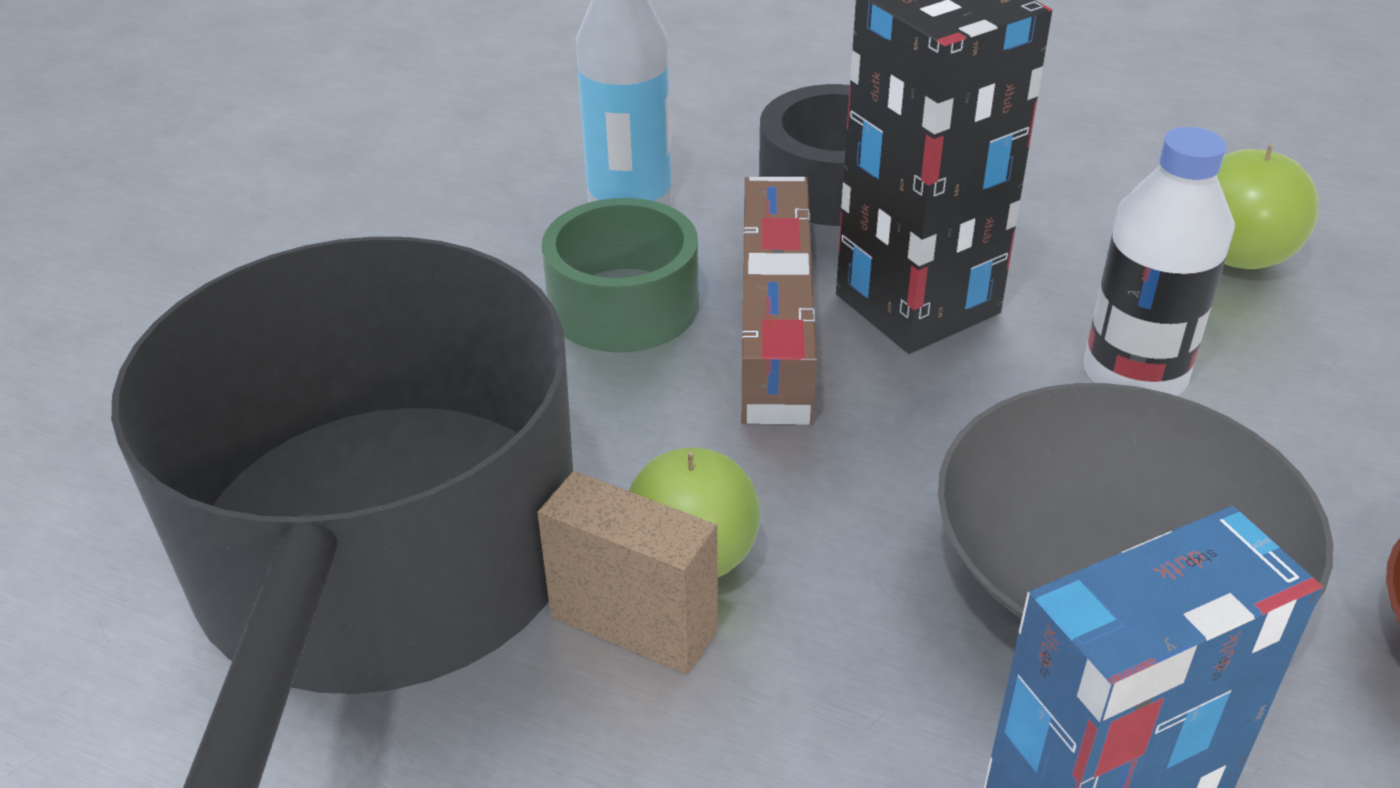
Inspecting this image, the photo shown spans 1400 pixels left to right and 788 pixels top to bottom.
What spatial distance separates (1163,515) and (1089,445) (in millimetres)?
51

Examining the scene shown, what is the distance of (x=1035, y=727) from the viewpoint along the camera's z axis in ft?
1.427

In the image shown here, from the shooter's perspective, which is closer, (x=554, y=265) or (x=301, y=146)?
(x=554, y=265)

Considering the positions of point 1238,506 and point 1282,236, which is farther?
point 1282,236

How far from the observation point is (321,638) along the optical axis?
0.581 meters

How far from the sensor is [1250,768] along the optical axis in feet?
1.882

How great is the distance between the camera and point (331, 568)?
1.806ft

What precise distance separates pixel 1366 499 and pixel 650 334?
39.5 cm

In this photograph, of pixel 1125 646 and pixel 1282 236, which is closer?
pixel 1125 646

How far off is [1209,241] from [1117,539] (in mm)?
160

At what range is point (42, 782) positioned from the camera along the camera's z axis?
1.887ft

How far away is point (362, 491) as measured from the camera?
0.700m

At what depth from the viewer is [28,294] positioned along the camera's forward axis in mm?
842

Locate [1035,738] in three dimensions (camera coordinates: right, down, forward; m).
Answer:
(0.109, 0.112, 0.437)

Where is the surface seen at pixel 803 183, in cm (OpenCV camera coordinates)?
(6.5, -13.2, 84.0)

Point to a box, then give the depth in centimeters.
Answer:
[630, 570], 58.5 centimeters

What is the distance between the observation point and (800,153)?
0.867 metres

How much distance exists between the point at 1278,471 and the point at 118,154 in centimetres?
79.6
